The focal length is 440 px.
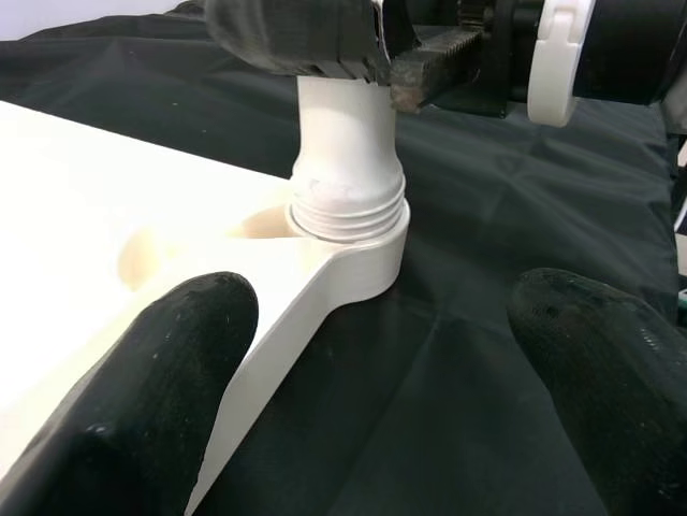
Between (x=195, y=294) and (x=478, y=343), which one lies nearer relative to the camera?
(x=195, y=294)

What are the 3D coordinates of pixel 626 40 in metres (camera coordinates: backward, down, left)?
(-0.121, -0.061, -0.079)

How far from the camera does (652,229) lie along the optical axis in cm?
25.5

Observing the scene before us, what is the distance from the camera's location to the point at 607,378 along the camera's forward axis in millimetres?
68

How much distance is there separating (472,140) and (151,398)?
12.63 inches

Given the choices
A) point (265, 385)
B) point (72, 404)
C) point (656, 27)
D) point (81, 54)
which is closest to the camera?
point (72, 404)

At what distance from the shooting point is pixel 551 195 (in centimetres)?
28.0

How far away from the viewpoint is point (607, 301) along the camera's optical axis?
75mm

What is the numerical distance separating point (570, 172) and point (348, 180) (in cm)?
19.9

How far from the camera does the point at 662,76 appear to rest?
4.88 inches

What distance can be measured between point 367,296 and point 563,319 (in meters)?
0.13

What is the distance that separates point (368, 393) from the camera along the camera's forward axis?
0.18 metres

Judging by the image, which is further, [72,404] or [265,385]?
[265,385]

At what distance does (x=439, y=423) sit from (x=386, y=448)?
0.02 m

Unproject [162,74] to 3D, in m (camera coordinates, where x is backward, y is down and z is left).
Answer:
(-0.379, -0.159, 0.158)

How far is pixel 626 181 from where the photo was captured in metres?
0.29

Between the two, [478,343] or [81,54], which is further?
[81,54]

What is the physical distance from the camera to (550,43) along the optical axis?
0.12m

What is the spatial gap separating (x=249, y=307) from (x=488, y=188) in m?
0.23

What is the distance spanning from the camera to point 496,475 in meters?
0.15

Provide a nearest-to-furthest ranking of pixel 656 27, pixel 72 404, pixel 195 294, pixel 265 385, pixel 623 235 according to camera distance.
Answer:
pixel 72 404
pixel 195 294
pixel 656 27
pixel 265 385
pixel 623 235

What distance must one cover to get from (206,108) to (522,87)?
27.1 centimetres

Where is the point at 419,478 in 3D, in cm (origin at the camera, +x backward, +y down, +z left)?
(-15.3, 7.8, -2.6)
